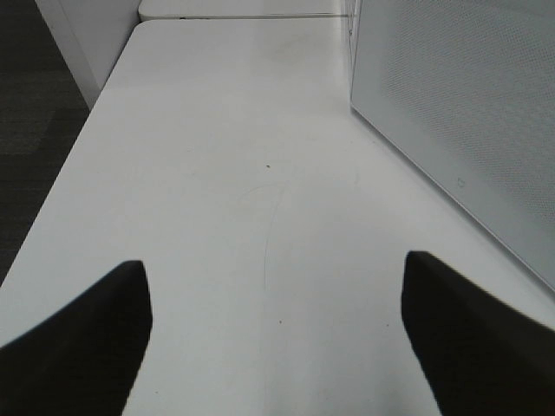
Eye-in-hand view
Along the viewing direction, how far away is the point at 494,384 (cm)? Just the number.
Answer:
7.7
Order the white table located at 244,156 and the point at 223,86 by distance to the camera: which is closest?
Answer:
white table located at 244,156
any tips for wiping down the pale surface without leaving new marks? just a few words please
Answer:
use a soft damp cloth
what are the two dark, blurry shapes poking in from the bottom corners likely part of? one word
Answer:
gripper
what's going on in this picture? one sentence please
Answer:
a bare, whitish flat surface with a few faint marks and specks is seen from above, with a grey panel on the right, dark floor at the left and two dark gripper fingers at the bottom.
The point at 159,29 or the point at 119,376, which one's closer?
Answer:
point at 119,376
At what distance from the camera does the point at 466,365 appear (cm)? Just the number.
Answer:
8.8
